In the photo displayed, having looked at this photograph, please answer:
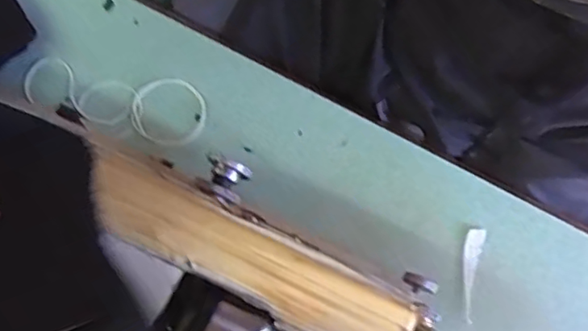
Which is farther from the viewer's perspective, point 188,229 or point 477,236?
point 477,236

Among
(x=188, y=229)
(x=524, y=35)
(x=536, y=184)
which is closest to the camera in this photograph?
(x=188, y=229)

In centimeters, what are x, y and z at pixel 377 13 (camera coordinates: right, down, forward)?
(6.7, -12.1, 44.5)

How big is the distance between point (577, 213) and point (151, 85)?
1.274ft

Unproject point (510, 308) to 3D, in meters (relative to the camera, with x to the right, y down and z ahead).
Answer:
(0.168, 0.111, 0.431)

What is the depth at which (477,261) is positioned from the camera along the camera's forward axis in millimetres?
436

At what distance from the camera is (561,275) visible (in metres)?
0.437

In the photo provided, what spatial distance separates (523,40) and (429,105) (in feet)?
0.350

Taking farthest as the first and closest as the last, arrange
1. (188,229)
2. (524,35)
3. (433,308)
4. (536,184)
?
(536,184)
(433,308)
(524,35)
(188,229)

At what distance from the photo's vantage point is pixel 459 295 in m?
0.429

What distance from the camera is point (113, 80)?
18.57 inches

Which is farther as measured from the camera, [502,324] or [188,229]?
[502,324]

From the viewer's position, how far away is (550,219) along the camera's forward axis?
447 mm

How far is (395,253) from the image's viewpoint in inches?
16.99

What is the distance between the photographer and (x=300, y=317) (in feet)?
0.946

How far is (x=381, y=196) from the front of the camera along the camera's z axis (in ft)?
1.468

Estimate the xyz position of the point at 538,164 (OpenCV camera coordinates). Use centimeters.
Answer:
(20.4, -0.1, 46.5)

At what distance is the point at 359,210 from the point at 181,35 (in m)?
0.212

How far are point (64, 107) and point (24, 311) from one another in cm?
22.6

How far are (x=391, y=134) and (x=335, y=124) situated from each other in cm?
4.8

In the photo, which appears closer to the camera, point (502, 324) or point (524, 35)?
point (524, 35)

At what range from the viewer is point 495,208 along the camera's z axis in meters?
0.447

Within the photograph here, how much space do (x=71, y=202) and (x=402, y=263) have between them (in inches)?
9.78
